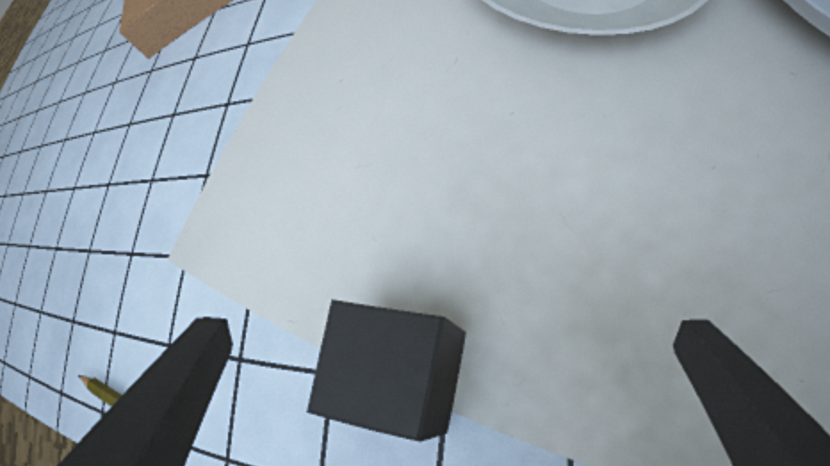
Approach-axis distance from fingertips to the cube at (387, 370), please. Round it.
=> roughly 5 cm
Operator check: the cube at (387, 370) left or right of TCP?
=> left
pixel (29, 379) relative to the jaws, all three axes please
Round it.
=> left by 29 cm, down by 17 cm, forward by 11 cm
